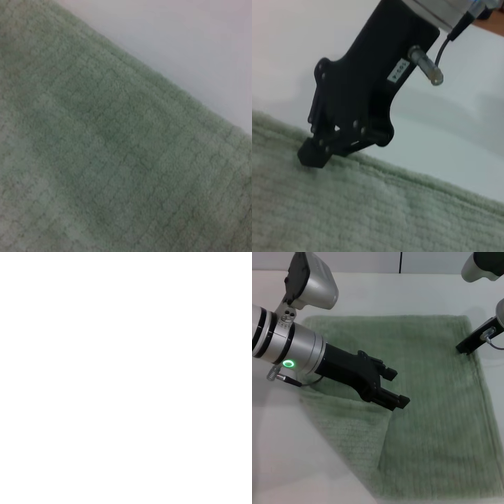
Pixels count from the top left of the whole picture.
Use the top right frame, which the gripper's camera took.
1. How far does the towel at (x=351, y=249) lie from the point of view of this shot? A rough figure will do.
28 cm
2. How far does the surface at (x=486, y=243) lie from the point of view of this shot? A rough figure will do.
31 cm
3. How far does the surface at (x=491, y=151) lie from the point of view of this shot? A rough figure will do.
41 cm
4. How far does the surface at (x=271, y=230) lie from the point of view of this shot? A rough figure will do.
27 cm
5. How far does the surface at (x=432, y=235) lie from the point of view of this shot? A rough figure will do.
30 cm
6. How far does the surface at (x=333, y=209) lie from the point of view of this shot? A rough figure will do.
30 cm
